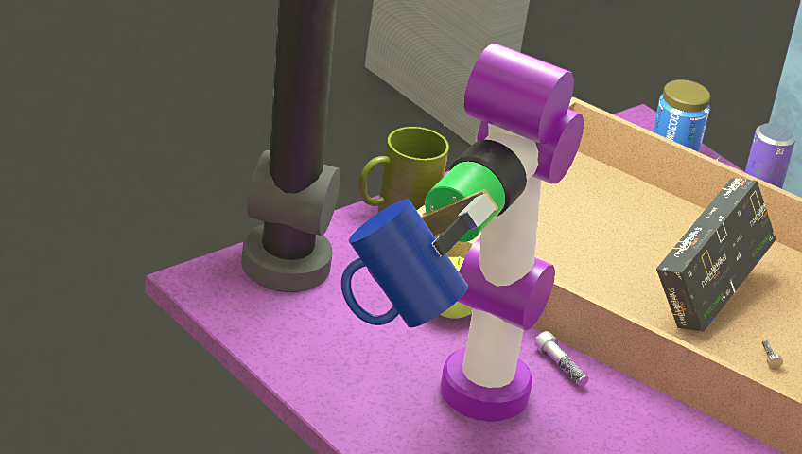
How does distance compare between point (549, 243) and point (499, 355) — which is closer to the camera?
point (499, 355)

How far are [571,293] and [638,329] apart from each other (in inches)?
3.68

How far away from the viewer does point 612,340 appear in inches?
100.08

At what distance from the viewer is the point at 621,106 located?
4964 mm

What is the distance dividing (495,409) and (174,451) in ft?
4.727

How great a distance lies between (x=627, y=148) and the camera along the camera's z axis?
2.902 meters

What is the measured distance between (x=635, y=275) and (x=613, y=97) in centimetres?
231.0

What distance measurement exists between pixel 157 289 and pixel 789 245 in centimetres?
84.2

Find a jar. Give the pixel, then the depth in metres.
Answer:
(683, 113), 2.872 metres

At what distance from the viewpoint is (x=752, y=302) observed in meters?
2.704

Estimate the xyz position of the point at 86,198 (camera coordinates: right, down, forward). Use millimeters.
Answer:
(-645, -59, 4381)

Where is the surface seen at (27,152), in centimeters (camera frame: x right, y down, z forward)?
(-78.5, -15.6, 449.2)

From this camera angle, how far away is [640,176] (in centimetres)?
290.9

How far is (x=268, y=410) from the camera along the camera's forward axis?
389.3 centimetres

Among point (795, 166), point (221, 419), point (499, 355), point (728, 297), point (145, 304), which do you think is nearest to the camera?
point (499, 355)

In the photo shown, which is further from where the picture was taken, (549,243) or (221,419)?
(221,419)

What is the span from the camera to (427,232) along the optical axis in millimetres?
2047

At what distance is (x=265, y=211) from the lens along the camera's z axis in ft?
8.389
